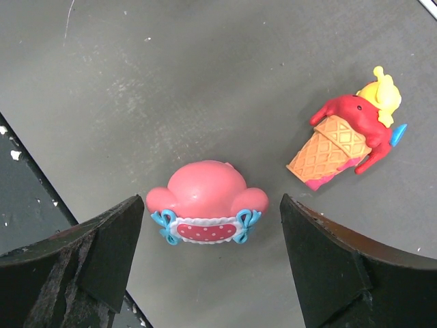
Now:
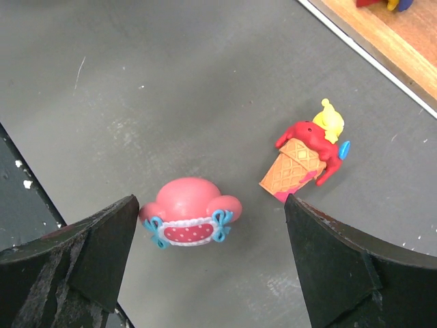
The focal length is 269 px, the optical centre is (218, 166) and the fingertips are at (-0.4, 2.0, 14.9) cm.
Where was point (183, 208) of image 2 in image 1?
[201, 202]
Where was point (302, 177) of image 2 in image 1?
[342, 164]
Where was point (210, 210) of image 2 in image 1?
[235, 209]
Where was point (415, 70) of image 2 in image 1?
out of view
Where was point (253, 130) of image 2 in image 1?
[282, 100]
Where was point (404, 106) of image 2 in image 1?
out of view
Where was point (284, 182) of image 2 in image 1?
[318, 169]
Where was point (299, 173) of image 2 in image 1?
[338, 160]
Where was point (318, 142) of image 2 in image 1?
[369, 124]
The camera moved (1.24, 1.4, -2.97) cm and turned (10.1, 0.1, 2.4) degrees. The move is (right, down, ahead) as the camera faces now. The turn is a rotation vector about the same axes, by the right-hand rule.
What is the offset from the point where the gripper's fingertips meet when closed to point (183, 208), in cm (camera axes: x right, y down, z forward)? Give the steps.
Match in image 1: (201, 202)
Lens distortion: small
With the camera's turn undone = (201, 202) rotated by (-10.1, -0.1, -2.4) degrees = (202, 253)
Shift in y = 253 - 208 = 45 px
Pixels from centre = 253 - 166 = 87 px
Depth = (focal length · move down - pixels from centre · move ahead) / shift = (269 · 1.4 - 87 · (-2.97)) / 45 = (376.6 - (-258.39)) / 45 = 634.99 / 45 = 14.1 cm
Right of the camera = (x - centre x) · depth / focal length = (183 - 218) · 14.1 / 269 = -1.8 cm
Down from the camera = (y - centre y) · depth / focal length = (208 - 166) · 14.1 / 269 = 2.2 cm
From the fingertips = (right, down, depth) - fingertips = (-1.8, 2.2, 14.1) - (-0.4, 2.0, 14.9) = (-1.4, 0.2, -0.8) cm
Between the fingers? yes
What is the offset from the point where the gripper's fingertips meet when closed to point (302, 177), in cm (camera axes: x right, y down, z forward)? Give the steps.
Match in image 1: (342, 164)
Lens distortion: small
With the camera's turn undone = (342, 164) rotated by (-10.1, -0.1, -2.4) degrees = (344, 207)
Shift in x = 344 - 302 = 42 px
Pixels from centre = 344 - 218 = 126 px
Depth = (focal length · move right - pixels from centre · move ahead) / shift = (269 · 1.24 - 126 · (-2.97)) / 42 = (333.56 - (-374.22)) / 42 = 707.78 / 42 = 16.9 cm
Right of the camera = (x - centre x) · depth / focal length = (302 - 218) · 16.9 / 269 = 5.3 cm
Down from the camera = (y - centre y) · depth / focal length = (177 - 166) · 16.9 / 269 = 0.7 cm
From the fingertips = (right, down, depth) - fingertips = (5.3, 0.7, 16.9) - (-0.4, 2.0, 14.9) = (5.7, -1.3, 2.0) cm
Between the fingers? no
